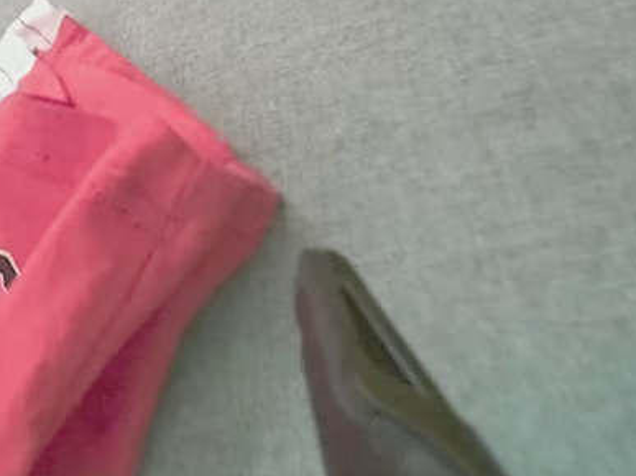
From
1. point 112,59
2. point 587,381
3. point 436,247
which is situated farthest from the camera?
point 112,59

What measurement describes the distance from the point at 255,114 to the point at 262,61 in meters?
0.018

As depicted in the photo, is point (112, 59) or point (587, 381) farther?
point (112, 59)

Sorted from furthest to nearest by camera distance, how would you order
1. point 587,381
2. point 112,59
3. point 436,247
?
point 112,59 → point 436,247 → point 587,381

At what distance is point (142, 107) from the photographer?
184mm

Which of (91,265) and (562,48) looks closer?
(91,265)

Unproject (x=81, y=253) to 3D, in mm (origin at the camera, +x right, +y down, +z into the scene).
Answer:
(-43, 3, 145)

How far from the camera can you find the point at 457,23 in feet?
0.637

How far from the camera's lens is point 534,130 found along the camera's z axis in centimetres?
17.1

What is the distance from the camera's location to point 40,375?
139 millimetres

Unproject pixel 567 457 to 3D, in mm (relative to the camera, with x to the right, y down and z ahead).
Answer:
(38, 34, 139)

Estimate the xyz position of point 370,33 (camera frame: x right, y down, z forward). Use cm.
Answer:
(1.2, -5.0, 20.4)

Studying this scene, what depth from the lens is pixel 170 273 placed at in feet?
0.503

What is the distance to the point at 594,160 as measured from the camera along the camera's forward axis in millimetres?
163

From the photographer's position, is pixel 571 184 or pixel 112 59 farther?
pixel 112 59

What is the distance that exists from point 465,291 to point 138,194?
0.062m

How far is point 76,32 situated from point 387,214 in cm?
12.4

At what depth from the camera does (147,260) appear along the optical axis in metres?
0.151

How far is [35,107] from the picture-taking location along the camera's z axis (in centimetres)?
18.0

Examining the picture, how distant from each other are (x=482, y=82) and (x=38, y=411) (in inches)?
4.45

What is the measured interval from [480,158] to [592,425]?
56 mm

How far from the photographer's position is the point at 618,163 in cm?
16.2

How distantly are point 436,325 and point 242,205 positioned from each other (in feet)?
0.140
